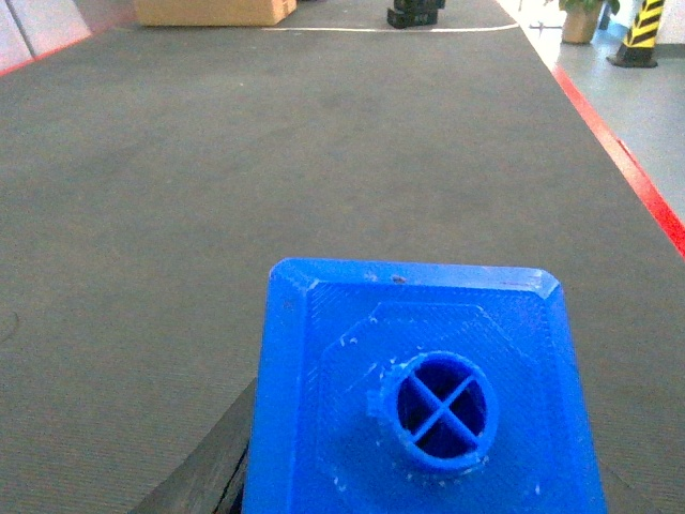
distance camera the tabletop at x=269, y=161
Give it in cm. 64.9 cm
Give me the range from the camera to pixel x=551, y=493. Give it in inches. 2.4 in
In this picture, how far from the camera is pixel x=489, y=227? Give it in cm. 50.0 cm
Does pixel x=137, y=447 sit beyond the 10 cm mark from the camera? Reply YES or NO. YES
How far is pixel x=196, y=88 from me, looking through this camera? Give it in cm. 92.6 cm
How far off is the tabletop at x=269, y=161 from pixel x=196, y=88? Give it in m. 0.414 m
